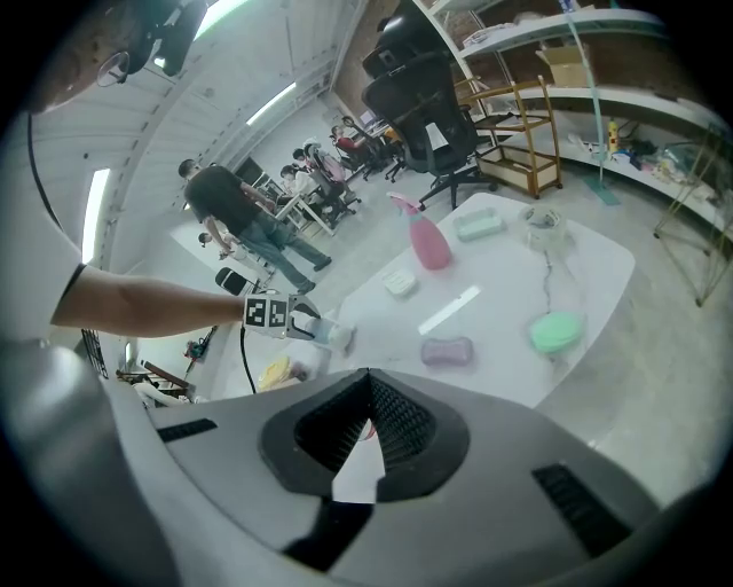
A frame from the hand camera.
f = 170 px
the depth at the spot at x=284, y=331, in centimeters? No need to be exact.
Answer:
It's about 33 cm away.
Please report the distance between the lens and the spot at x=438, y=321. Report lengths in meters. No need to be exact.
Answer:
0.34 m, roughly.
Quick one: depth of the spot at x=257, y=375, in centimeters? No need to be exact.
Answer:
155 cm from the camera.
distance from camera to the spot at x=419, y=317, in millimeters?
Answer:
Its depth is about 375 mm.
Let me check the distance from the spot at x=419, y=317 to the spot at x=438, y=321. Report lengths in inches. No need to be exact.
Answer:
About 2 in apart.
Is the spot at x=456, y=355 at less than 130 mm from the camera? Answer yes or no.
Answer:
no
